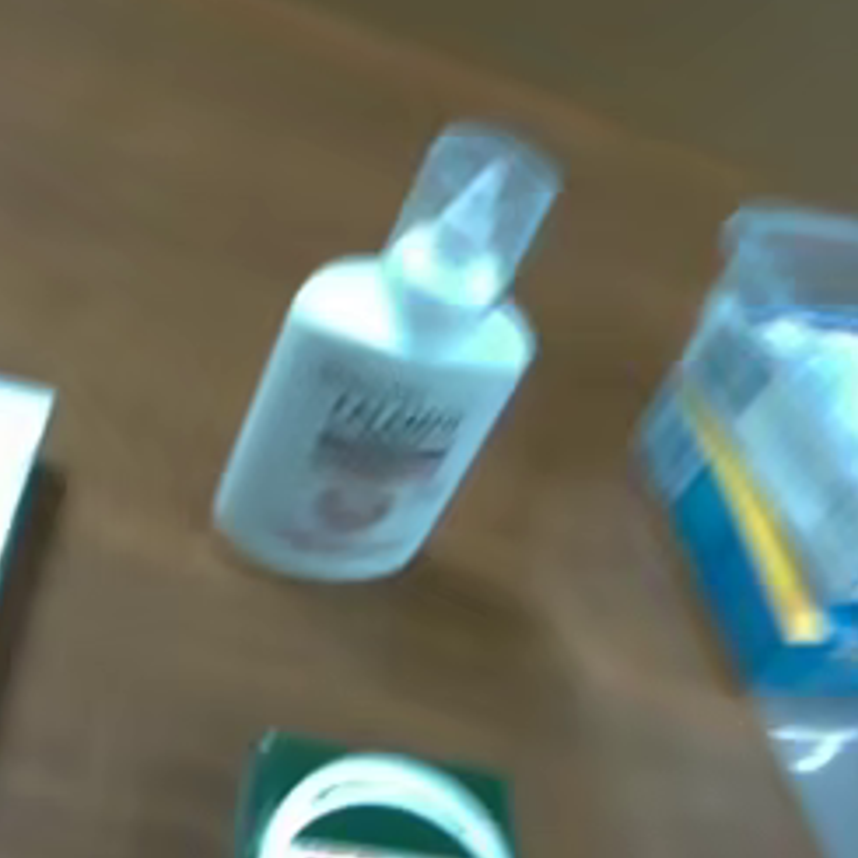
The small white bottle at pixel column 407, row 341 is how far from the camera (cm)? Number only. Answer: 27.1
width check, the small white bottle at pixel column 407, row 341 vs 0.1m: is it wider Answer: No.
